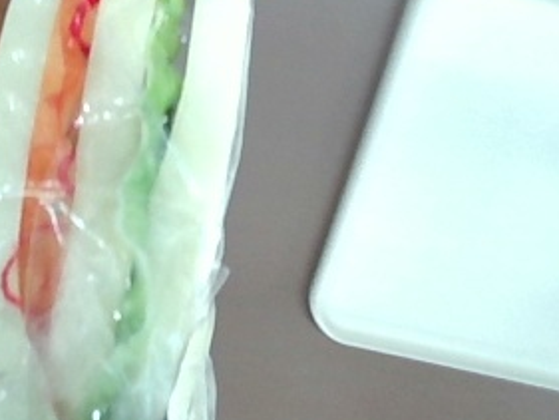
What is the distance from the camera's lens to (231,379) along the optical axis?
1.846 feet

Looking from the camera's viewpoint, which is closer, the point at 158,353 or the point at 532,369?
the point at 158,353

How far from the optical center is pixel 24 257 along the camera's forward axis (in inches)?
4.60

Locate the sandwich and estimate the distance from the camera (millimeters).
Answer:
(96, 210), 120 millimeters

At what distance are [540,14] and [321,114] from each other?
150 mm

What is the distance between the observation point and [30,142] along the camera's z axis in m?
0.12

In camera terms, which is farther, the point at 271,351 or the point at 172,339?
the point at 271,351

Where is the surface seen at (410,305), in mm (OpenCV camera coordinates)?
(90, 65, 557)

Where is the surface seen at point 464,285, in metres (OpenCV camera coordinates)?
(0.126, 0.051, 0.557)

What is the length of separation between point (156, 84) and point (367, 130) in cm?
38.4

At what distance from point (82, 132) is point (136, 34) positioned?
2.2 centimetres

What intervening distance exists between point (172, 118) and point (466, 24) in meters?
0.39

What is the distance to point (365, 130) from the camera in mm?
507

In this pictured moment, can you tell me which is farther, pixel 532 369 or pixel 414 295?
pixel 532 369

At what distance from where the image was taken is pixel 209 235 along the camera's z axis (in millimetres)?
125

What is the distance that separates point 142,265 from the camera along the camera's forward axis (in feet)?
0.40

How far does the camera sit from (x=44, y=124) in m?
0.12

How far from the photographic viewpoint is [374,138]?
507 mm
